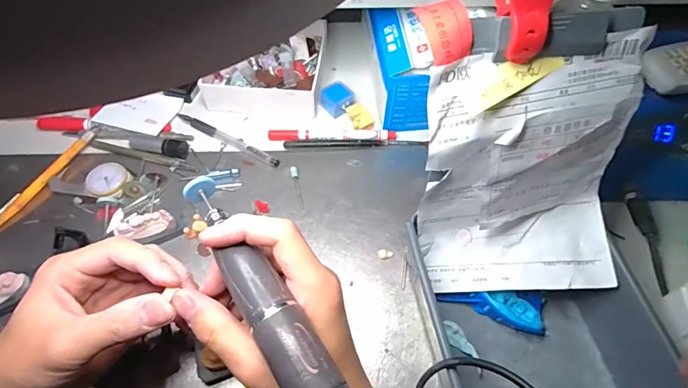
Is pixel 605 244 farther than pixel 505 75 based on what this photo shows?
Yes

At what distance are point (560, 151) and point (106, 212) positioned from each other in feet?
1.303

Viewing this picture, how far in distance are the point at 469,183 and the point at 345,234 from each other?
130 mm

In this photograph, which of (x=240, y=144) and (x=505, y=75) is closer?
(x=505, y=75)

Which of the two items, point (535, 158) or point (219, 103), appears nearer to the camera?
point (535, 158)

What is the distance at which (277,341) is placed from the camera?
0.189 m

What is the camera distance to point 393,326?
34.0 cm

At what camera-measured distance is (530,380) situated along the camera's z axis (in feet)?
1.033

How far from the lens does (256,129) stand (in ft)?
1.504

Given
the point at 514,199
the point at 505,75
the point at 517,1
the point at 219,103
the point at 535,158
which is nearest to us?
the point at 517,1

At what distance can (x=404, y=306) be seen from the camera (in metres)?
0.349

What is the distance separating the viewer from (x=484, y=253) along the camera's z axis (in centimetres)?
33.9

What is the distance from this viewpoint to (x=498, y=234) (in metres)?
0.340

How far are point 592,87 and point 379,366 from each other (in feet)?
0.818

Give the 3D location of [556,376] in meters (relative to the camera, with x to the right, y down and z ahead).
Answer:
(0.165, 0.141, 0.318)

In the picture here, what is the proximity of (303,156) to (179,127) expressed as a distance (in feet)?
0.479

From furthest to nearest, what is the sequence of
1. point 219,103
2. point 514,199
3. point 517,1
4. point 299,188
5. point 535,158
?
1. point 219,103
2. point 299,188
3. point 514,199
4. point 535,158
5. point 517,1

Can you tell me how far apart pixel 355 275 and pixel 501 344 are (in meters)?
0.130

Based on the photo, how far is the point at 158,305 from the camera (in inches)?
8.50

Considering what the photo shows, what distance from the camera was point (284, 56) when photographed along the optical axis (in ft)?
1.531

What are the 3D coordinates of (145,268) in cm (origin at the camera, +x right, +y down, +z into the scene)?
(-10.5, 3.9, 21.7)

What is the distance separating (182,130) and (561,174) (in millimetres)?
377

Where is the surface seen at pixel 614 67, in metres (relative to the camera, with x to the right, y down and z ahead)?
(0.171, -0.080, 0.259)
